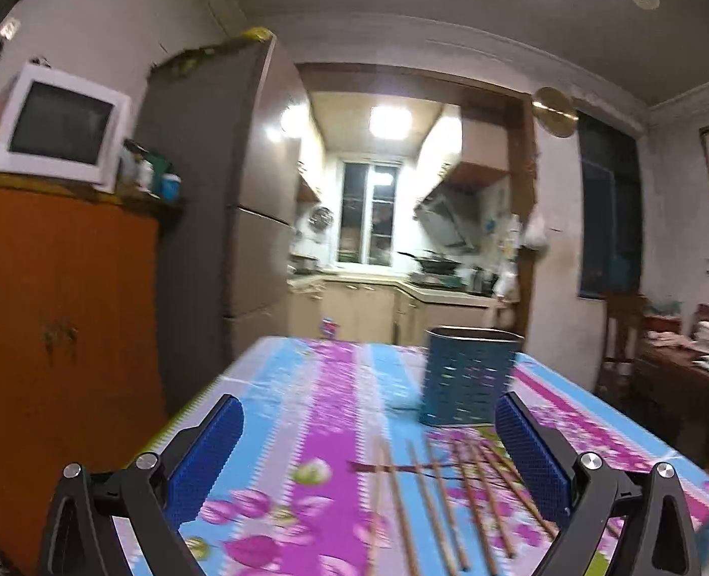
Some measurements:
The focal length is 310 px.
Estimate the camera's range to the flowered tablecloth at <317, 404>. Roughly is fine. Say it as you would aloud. four hundred sixty-nine millimetres
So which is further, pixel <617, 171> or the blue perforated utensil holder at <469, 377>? pixel <617, 171>
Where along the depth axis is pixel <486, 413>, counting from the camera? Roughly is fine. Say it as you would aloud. four hundred sixteen millimetres
